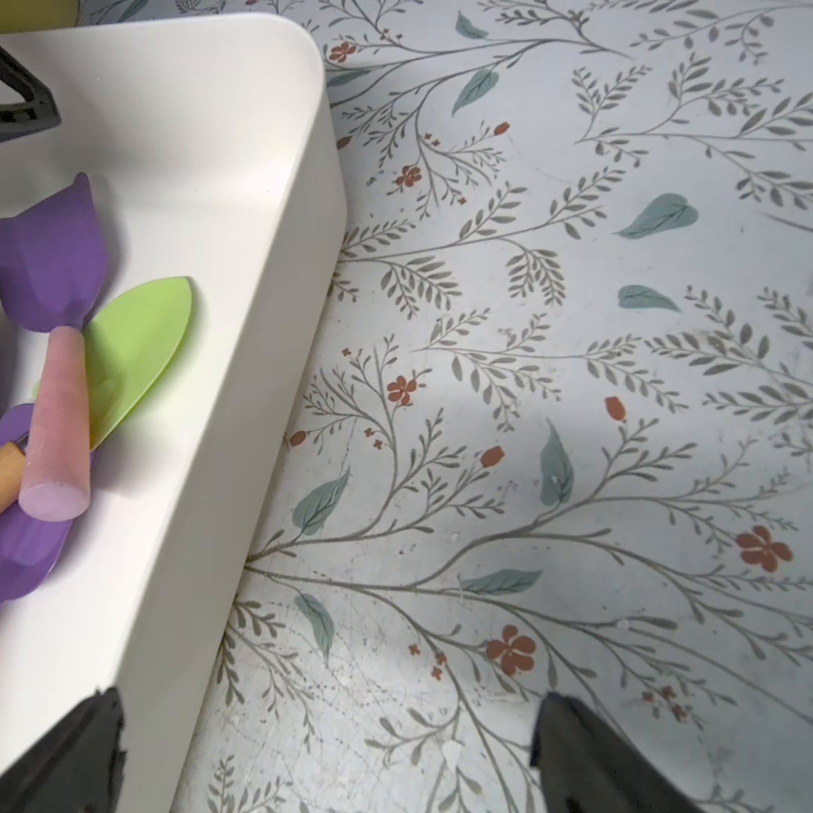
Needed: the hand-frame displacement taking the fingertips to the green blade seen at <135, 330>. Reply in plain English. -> About 10.5 cm left, 1.9 cm up and 19.3 cm forward.
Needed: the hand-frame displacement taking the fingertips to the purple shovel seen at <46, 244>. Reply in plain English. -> About 16.6 cm left, 5.3 cm up and 23.6 cm forward.
